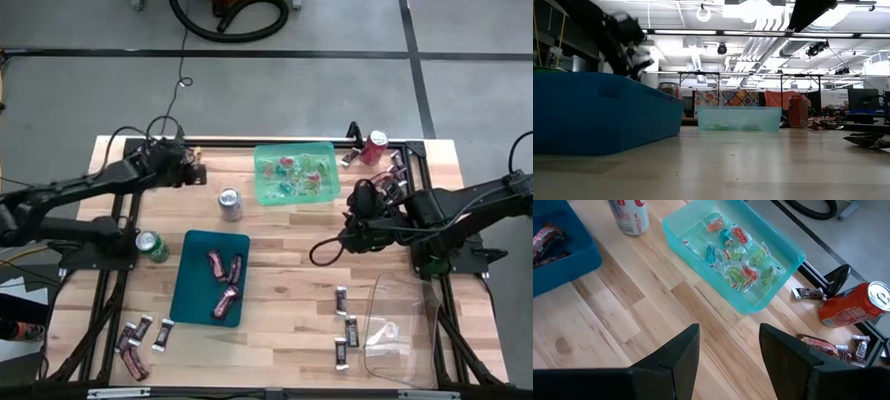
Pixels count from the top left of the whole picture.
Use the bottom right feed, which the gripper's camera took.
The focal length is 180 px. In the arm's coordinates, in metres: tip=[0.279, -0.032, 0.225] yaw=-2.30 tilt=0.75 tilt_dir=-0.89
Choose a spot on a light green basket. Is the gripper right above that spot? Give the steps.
Light green basket: pixel (734, 253)
Where the gripper would land: (701, 357)
Error right in the image ≈ 0.067 m
Error up in the image ≈ 0.229 m
Image right, in the arm's axes = (cos(yaw), sin(yaw)) = (cos(-2.30), sin(-2.30)) = (-0.666, -0.746)
Image up, in the arm's axes = (-sin(yaw), cos(yaw)) = (0.746, -0.666)
Move = error right * image right + error up * image up = 0.067 * (-0.666, -0.746) + 0.229 * (0.746, -0.666) = (0.126, -0.202) m
New position = tip + move = (0.279, -0.032) + (0.126, -0.202) = (0.405, -0.234) m
Distance to move = sqrt(0.126^2 + (-0.202)^2) = 0.238 m
Lined up (within 0.02 m)? 0.238 >= 0.02, so no
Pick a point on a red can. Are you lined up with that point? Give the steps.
Red can: pixel (853, 305)
Where the gripper would land: (701, 357)
Error right in the image ≈ 0.267 m
Error up in the image ≈ 0.088 m
Image right, in the arm's axes = (cos(yaw), sin(yaw)) = (cos(-2.30), sin(-2.30)) = (-0.666, -0.746)
Image up, in the arm's axes = (-sin(yaw), cos(yaw)) = (0.746, -0.666)
Move = error right * image right + error up * image up = 0.267 * (-0.666, -0.746) + 0.088 * (0.746, -0.666) = (-0.112, -0.258) m
New position = tip + move = (0.279, -0.032) + (-0.112, -0.258) = (0.167, -0.290) m
Distance to move = sqrt((-0.112)^2 + (-0.258)^2) = 0.281 m
Lined up (within 0.02 m)? 0.281 >= 0.02, so no
